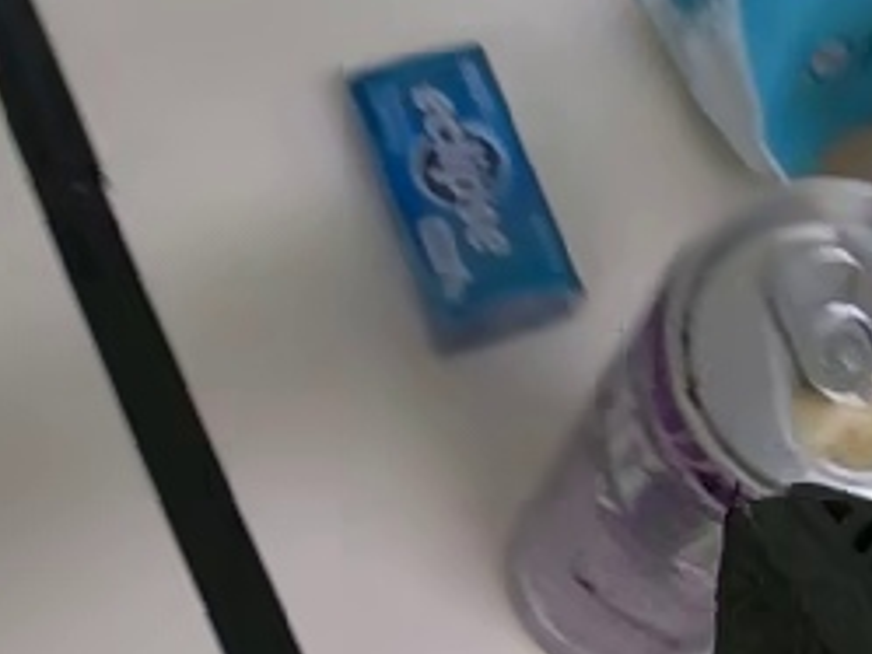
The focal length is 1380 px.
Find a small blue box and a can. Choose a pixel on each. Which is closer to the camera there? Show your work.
Small blue box: pixel (471, 215), depth ≈ 35.3 cm
Can: pixel (838, 340), depth ≈ 20.4 cm
Depths: 20.4 < 35.3
Closer to the camera: can
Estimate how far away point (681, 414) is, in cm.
20.5
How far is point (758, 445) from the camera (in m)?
0.201
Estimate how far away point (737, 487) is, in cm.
20.4
